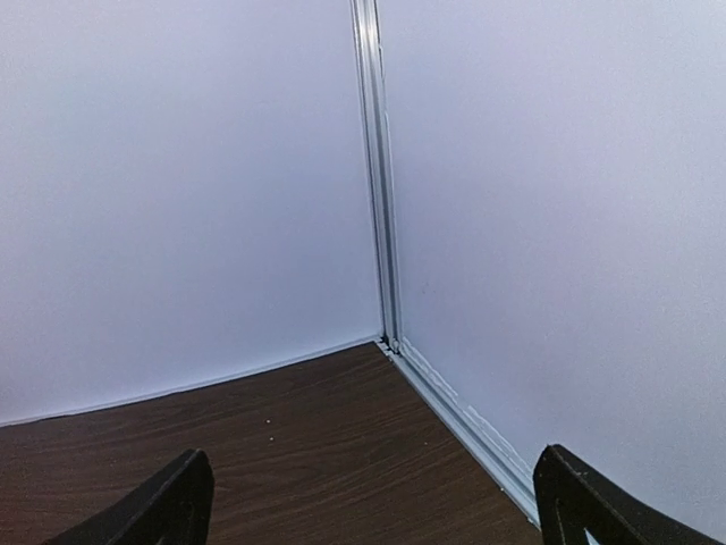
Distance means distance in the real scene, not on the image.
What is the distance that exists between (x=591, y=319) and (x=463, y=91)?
282 millimetres

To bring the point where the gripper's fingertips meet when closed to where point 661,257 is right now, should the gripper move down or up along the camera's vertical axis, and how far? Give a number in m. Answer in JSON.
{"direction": "up", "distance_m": 0.064}

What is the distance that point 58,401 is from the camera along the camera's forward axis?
52.2 centimetres

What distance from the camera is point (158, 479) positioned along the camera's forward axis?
71mm

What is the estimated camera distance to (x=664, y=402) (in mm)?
228

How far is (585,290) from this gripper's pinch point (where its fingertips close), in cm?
28.3

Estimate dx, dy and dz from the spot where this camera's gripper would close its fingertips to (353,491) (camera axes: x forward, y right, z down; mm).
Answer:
(299, -19, 198)

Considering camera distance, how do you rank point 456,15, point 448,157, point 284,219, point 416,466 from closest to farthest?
point 456,15 → point 416,466 → point 448,157 → point 284,219

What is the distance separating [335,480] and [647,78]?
1.617 ft

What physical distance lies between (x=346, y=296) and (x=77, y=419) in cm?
54.1

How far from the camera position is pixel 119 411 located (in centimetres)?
52.3

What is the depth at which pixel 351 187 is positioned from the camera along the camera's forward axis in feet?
2.080

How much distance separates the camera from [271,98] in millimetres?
541

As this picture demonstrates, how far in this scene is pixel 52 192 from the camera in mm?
445

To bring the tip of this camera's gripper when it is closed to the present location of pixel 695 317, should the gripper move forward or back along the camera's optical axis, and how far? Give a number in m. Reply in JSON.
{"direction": "forward", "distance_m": 0.106}

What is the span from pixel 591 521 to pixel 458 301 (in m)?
0.450

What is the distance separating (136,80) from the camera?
1.481 ft

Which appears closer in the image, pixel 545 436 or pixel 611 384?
pixel 611 384

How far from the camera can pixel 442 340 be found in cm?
56.5

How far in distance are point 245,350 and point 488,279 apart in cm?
43.3

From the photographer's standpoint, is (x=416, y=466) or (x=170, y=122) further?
(x=170, y=122)

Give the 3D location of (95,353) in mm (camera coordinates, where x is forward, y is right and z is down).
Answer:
(538, -470, 144)

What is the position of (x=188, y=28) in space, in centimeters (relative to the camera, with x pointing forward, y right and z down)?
(45.6, -26.9, -36.1)

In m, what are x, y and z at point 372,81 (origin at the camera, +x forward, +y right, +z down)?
(0.572, 0.007, -0.305)

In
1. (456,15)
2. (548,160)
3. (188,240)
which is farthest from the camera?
(188,240)

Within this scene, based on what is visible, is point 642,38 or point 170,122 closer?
point 642,38

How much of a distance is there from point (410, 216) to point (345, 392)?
28.7 cm
